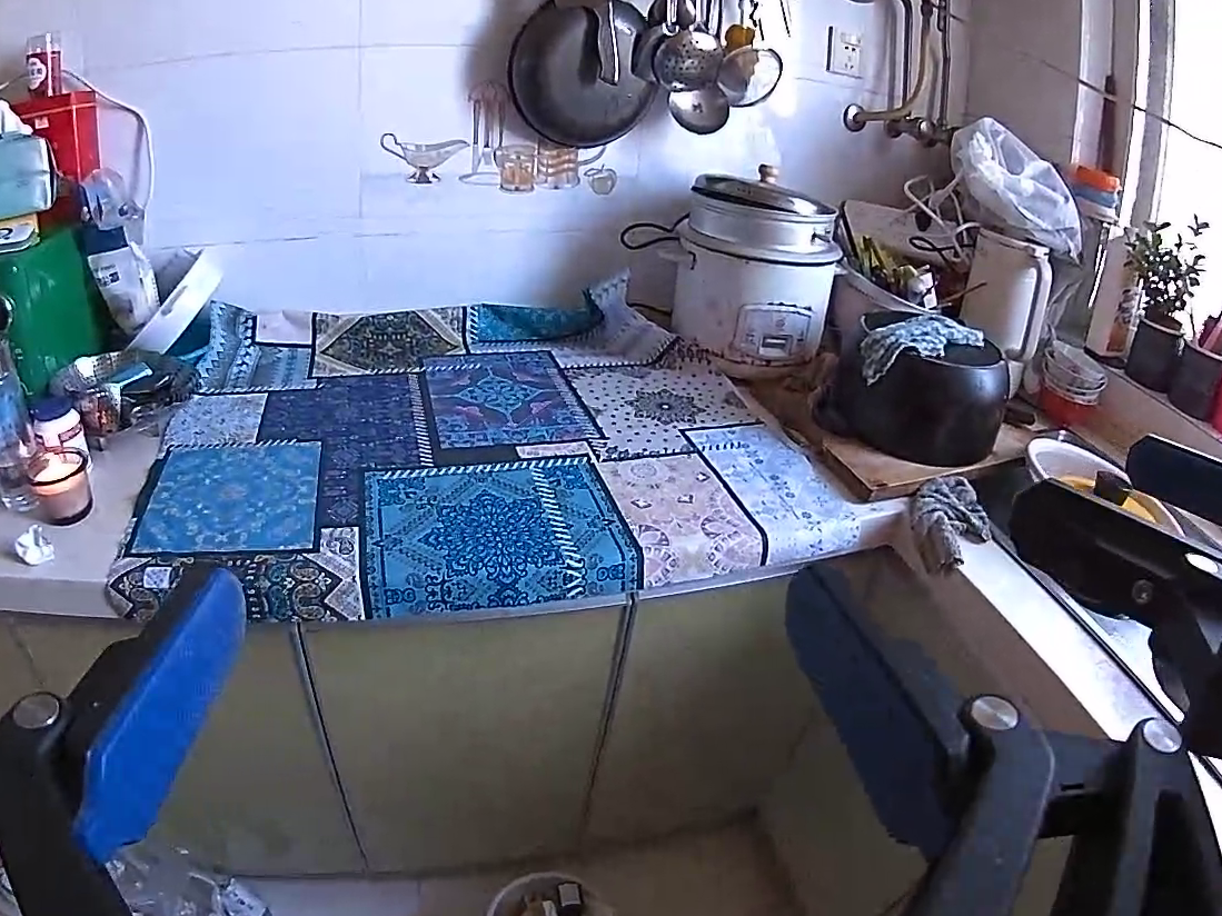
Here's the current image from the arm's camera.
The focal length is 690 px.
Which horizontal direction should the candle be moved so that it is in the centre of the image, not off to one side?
right
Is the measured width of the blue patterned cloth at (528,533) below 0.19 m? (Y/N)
N
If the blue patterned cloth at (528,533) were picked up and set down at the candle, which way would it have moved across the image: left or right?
left
